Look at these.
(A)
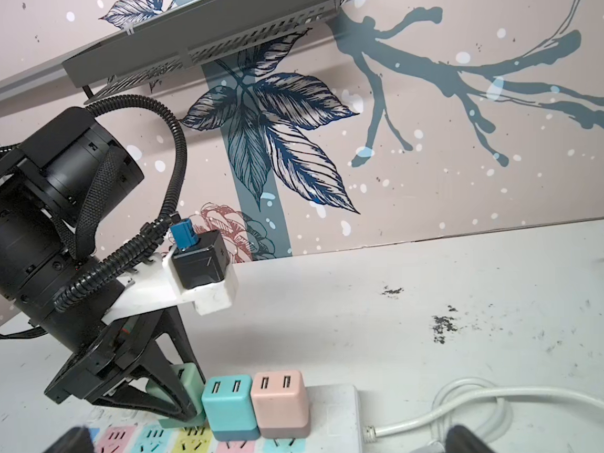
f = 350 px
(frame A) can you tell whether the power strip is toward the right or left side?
left

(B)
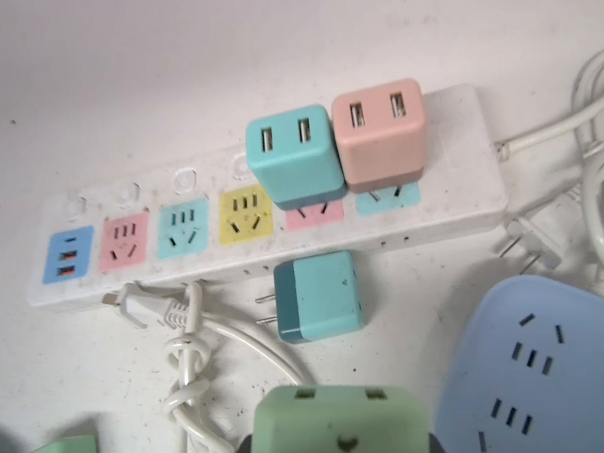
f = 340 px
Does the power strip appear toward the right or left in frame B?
left

